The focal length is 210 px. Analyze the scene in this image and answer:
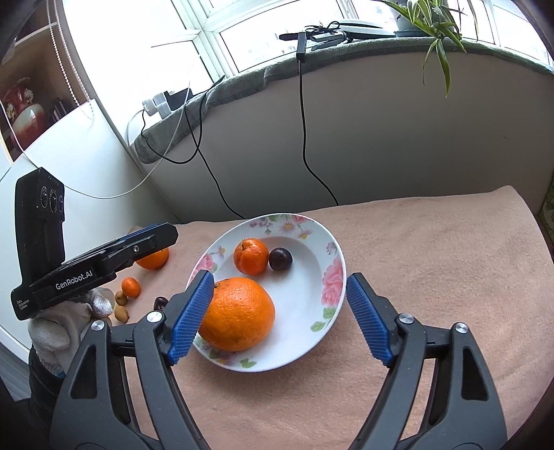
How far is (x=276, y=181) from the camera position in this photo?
43.9 cm

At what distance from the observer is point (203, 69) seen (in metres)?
0.869

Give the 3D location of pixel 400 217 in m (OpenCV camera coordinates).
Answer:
(0.142, -0.001, 0.219)

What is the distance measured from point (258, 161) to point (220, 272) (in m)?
0.247

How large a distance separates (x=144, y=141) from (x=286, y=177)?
0.381 m

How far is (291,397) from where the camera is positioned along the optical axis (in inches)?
5.15

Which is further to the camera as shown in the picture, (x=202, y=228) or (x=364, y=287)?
(x=202, y=228)

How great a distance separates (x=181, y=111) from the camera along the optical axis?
0.371 metres

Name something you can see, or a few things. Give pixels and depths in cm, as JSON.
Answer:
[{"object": "dark plum", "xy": [280, 259], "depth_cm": 22.1}, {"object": "brown fruit", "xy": [121, 313], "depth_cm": 25.9}, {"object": "small mandarin", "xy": [131, 287], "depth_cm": 28.7}, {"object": "white floral plate", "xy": [332, 277], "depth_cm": 17.6}]

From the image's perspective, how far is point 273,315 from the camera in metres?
0.168

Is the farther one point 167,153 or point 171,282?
point 167,153

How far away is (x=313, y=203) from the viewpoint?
1.498 feet

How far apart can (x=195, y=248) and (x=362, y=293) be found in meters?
0.290

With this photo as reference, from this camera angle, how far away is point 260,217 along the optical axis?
26.4cm

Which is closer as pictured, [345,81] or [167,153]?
[345,81]

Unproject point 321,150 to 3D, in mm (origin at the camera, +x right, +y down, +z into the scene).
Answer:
(79, -123, 366)

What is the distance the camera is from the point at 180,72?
2.376 ft

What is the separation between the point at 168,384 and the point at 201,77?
1.189 m
